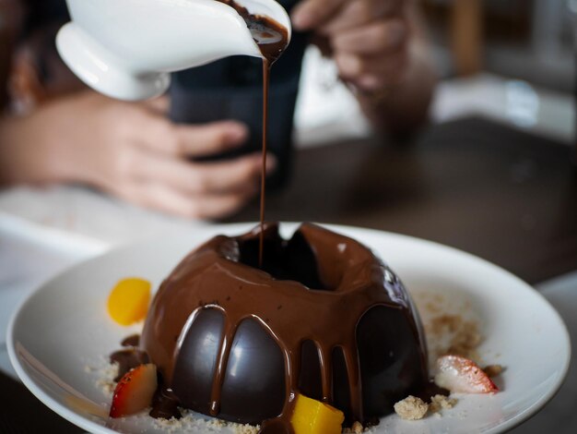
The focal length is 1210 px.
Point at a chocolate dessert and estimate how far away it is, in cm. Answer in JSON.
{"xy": [283, 329], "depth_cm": 44.7}
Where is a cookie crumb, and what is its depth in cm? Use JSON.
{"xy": [411, 408], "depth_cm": 44.9}
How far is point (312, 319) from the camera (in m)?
0.45
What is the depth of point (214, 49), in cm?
45.0
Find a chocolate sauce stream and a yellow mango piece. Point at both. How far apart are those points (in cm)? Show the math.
Chocolate sauce stream: at (264, 162), depth ~ 49.0 cm
Yellow mango piece: at (129, 300), depth ~ 53.0 cm
Offset across the image ~ 8.4 cm
Depth offset = 53.0 - 49.0 = 4.0 cm
Straight-line distance = sqrt(offset across the image**2 + depth offset**2) = sqrt(8.4**2 + 4.0**2) = 9.3 cm
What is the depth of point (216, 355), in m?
0.46
